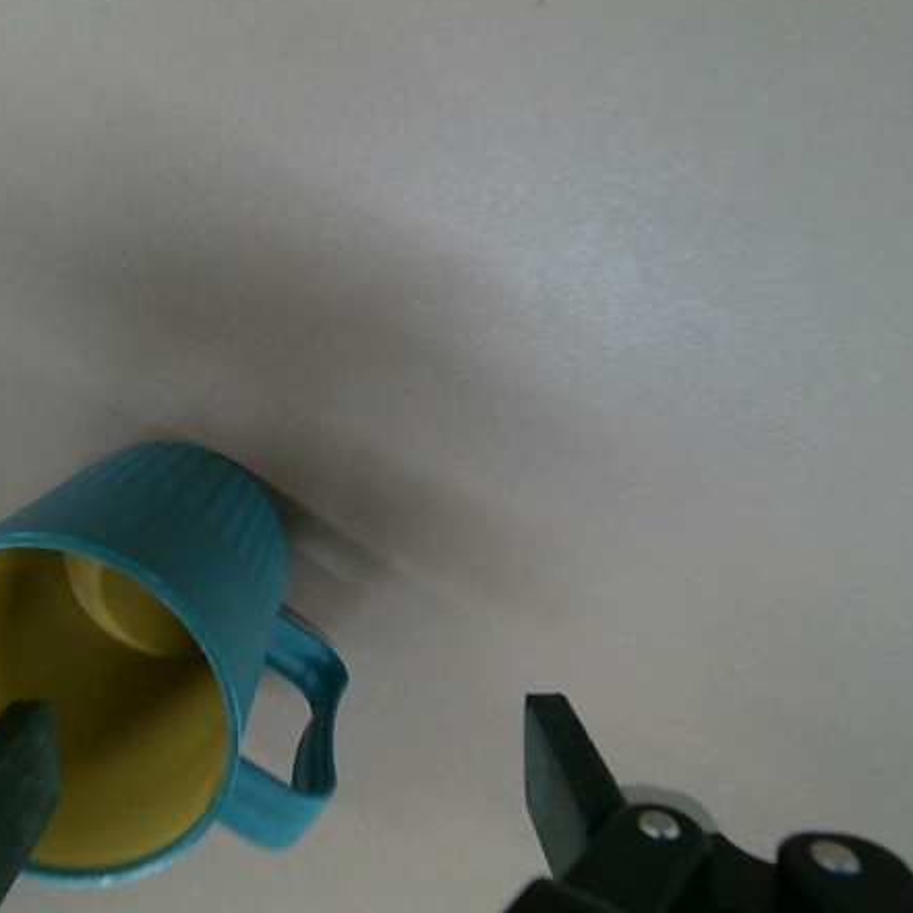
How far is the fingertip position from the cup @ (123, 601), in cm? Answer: 11.0
